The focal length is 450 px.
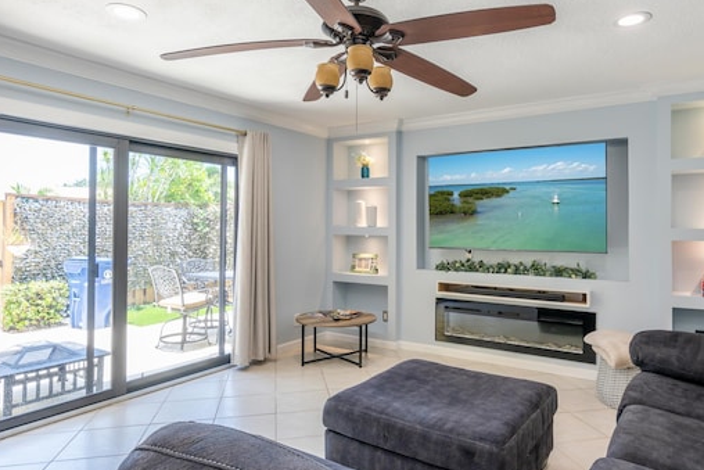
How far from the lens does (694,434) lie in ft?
5.52

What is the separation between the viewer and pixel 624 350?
10.5 feet

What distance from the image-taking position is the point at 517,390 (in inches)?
90.2

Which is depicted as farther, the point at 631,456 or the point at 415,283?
the point at 415,283

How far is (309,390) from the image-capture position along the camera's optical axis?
3.72m

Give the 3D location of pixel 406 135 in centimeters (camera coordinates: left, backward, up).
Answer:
(-61, -493, 109)

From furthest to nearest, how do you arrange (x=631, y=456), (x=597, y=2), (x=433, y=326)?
(x=433, y=326), (x=597, y=2), (x=631, y=456)

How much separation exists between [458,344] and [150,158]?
335 cm

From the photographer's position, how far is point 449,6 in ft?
7.79

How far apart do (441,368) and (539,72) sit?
2.27 meters

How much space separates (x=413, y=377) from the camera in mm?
2531

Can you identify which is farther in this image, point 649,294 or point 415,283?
point 415,283

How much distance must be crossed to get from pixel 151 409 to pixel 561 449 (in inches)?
112

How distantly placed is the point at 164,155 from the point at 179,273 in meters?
1.02

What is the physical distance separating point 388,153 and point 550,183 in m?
1.77

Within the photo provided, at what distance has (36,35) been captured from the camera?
2.90 metres

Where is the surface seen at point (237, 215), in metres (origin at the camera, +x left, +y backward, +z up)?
(1.08, -4.40, 0.18)

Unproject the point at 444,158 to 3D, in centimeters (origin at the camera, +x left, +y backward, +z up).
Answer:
(-98, -473, 80)

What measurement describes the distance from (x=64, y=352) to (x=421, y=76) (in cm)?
314

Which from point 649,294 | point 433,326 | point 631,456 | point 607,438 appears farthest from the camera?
point 433,326

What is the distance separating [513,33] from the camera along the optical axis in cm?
265

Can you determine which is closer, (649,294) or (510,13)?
(510,13)

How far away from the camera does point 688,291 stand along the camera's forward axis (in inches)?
140
